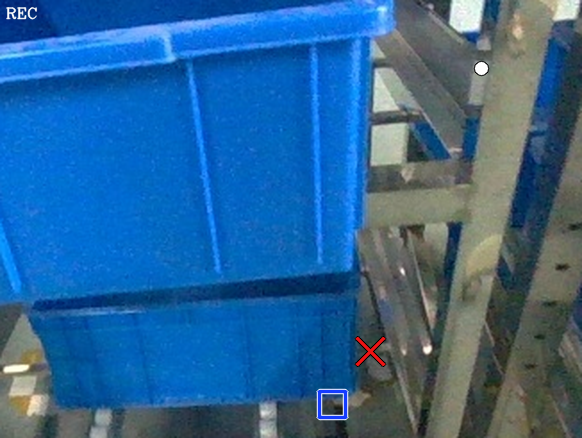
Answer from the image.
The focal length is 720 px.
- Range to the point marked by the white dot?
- That's 0.595 meters.
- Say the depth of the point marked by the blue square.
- Its depth is about 1.228 meters.
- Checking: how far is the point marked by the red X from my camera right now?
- Looks like 1.074 meters.
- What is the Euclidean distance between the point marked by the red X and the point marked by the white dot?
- Approximately 0.573 meters.
